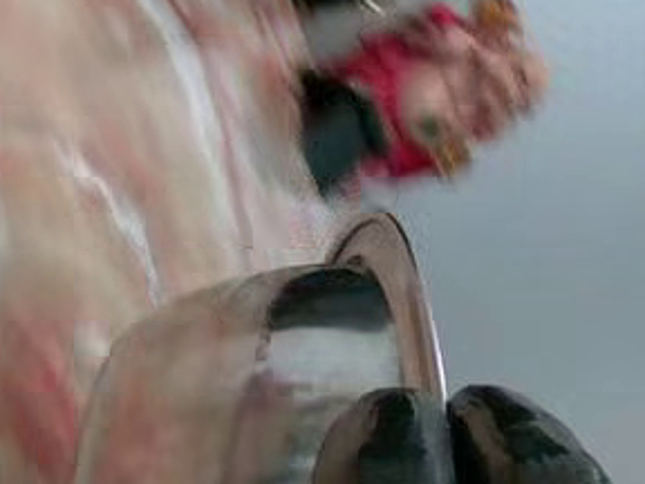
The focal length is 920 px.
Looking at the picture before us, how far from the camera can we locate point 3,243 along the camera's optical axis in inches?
9.53

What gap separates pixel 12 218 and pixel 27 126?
38mm

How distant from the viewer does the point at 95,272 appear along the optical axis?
290 millimetres

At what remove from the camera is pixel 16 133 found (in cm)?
26.8

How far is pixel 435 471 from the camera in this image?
0.072m

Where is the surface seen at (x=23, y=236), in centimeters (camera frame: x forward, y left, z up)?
(25.4, 8.0, 0.1)

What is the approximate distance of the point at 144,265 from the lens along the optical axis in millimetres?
334

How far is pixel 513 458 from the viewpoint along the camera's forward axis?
0.073 metres

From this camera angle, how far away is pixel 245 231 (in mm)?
497

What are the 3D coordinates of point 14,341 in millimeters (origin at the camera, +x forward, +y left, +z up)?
(231, 77, -25)

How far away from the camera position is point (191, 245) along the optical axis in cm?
39.7

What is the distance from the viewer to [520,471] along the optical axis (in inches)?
2.79

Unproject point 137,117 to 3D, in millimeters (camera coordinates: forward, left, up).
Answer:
(379, 73, 48)

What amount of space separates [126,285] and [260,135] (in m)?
0.307
